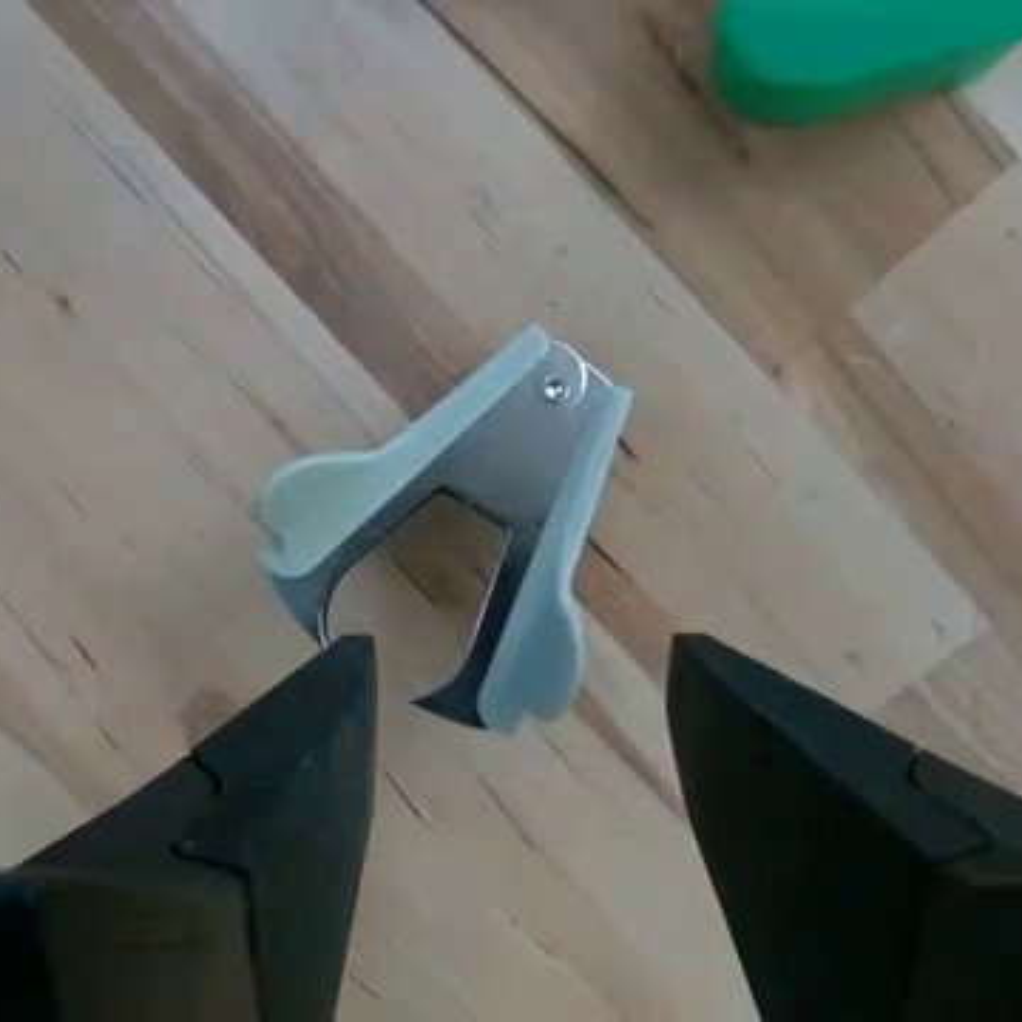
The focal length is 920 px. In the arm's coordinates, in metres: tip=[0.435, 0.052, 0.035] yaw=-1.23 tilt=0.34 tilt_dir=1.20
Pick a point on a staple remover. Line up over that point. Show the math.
Staple remover: pixel (523, 447)
Going straight down, the gripper lands at: (561, 629)
Offset right in the picture ≈ -0.007 m
Offset up in the picture ≈ 0.024 m
Picture right, in the arm's axes = (cos(yaw), sin(yaw)) = (cos(-1.23), sin(-1.23)) = (0.334, -0.942)
Picture up, in the arm's axes = (-sin(yaw), cos(yaw)) = (0.942, 0.334)
Move = offset right × picture right + offset up × picture up = -0.007 × (0.334, -0.942) + 0.024 × (0.942, 0.334) = (0.020, 0.015) m
Goal = tip + move = (0.435, 0.052) + (0.020, 0.015) = (0.455, 0.067) m
Length of the move = √(0.020² + 0.015²) = 0.025 m
Lined up to begin with (within 0.02 m)? 0.025 ≥ 0.02, so no
